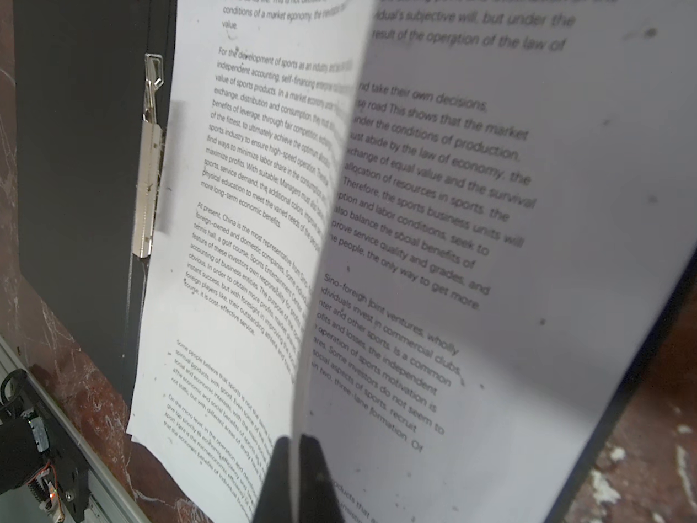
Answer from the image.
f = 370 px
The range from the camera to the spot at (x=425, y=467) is 14.9cm.
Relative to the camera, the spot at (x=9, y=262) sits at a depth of 39.7cm.
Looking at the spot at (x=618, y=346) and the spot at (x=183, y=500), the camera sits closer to the spot at (x=618, y=346).
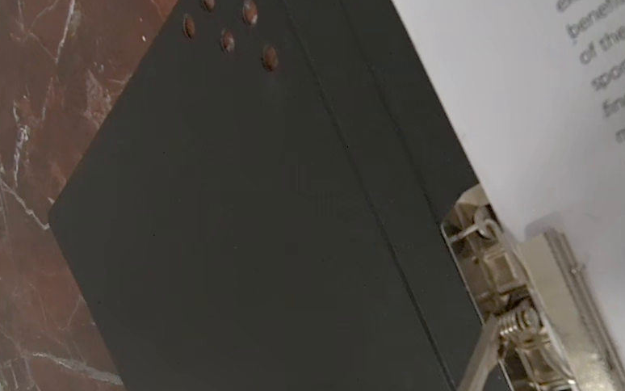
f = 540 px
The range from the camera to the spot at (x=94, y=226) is 30.7cm.
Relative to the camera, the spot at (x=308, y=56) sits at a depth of 16.9cm.
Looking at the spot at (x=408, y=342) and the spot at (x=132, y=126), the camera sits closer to the spot at (x=408, y=342).
